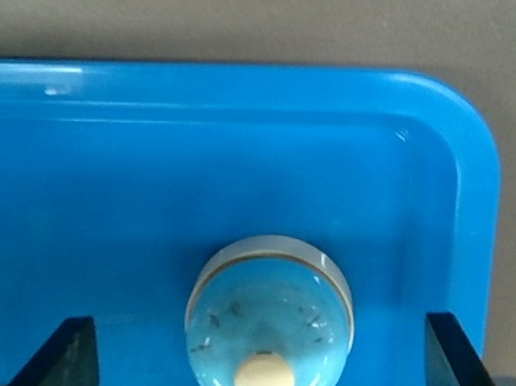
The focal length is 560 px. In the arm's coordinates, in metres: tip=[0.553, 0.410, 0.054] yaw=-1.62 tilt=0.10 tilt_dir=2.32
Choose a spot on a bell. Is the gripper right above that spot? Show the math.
Bell: pixel (267, 321)
Going straight down, the gripper lands at: (270, 280)
Offset right in the image ≈ 0.000 m
Offset up in the image ≈ -0.012 m
Image right, in the arm's axes = (cos(yaw), sin(yaw)) = (cos(-1.62), sin(-1.62)) = (-0.049, -0.999)
Image up, in the arm's axes = (-sin(yaw), cos(yaw)) = (0.999, -0.049)
Move = offset right · image right + offset up · image up = 0.000 · (-0.049, -0.999) + (-0.012) · (0.999, -0.049) = (-0.012, 0.001) m
Goal = tip + move = (0.553, 0.410) + (-0.012, 0.001) = (0.541, 0.411) m
Length of the move = √((-0.012)² + 0.001²) = 0.012 m
Lined up (within 0.02 m)? 0.012 < 0.02, so yes
